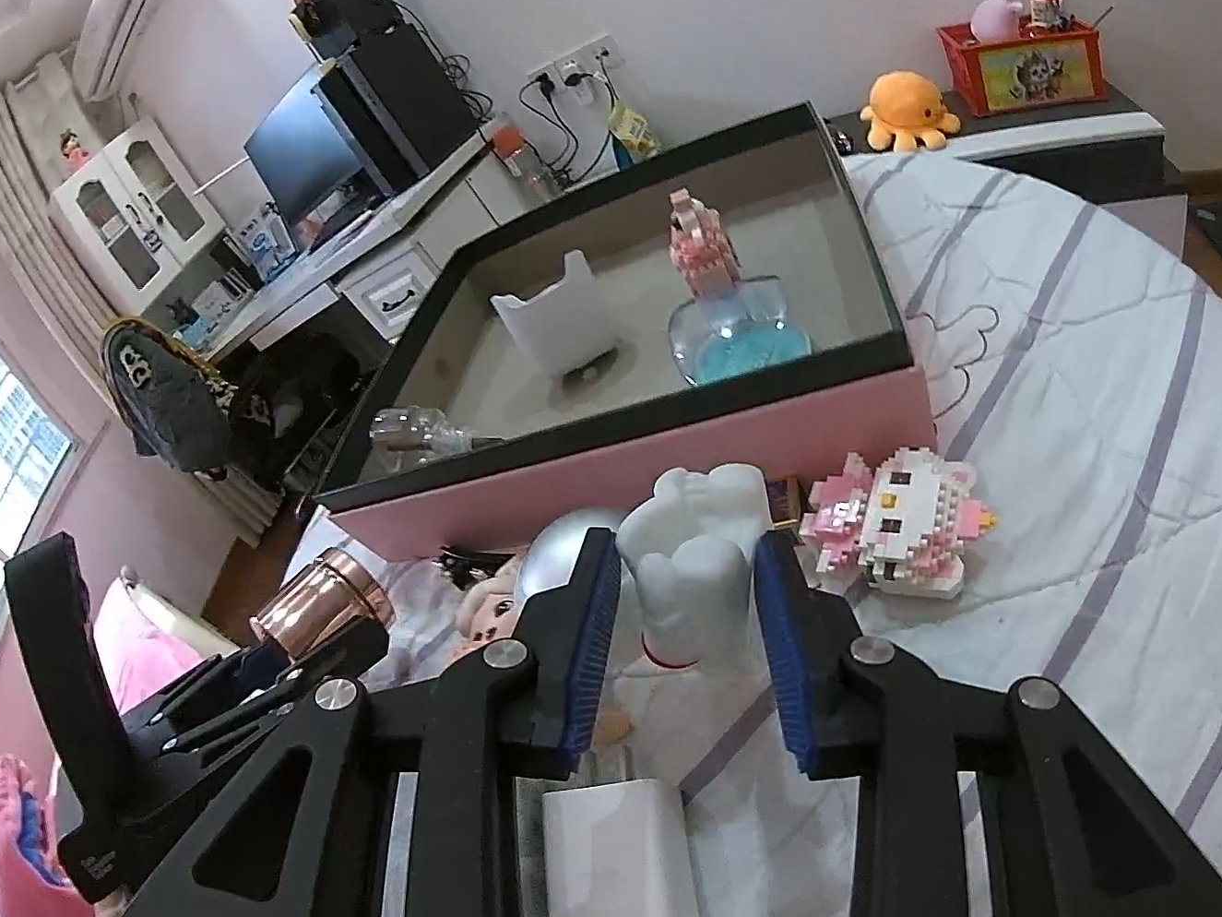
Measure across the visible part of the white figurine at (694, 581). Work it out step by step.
Physical size ≈ 4.4 cm
Edge pixels: (694, 472), (694, 662)
Apparent size = 662 − 472 = 190 px
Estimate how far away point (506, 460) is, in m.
0.200
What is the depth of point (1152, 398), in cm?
15.0
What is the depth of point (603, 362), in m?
0.303
